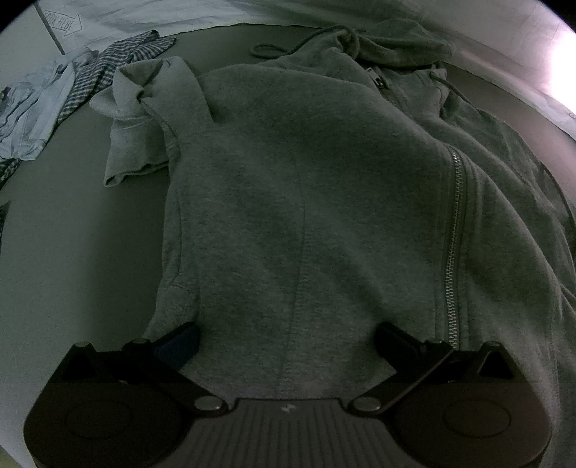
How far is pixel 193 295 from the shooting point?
128mm

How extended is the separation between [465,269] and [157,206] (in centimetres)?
23.7

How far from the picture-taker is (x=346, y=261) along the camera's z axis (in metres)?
0.138

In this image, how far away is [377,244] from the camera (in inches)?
5.65

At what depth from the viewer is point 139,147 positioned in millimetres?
188

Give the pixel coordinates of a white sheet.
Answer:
(468, 32)

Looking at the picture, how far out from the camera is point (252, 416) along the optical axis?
0.182 ft

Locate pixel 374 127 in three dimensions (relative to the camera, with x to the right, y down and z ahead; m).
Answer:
(0.053, -0.080, 0.142)

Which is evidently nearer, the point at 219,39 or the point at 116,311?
the point at 116,311

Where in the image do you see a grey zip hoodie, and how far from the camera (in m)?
[306, 187], 0.152 m

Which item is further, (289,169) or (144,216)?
(144,216)

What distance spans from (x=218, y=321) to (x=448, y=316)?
0.128 m

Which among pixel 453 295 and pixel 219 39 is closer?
pixel 453 295

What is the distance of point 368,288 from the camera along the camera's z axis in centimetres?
13.5

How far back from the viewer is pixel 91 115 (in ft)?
0.925

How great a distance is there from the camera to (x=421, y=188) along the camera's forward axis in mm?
142

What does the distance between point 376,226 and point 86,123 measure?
0.413 metres

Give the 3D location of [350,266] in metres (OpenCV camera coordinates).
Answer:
(0.033, 0.004, 0.137)

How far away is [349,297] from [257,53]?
0.379 meters
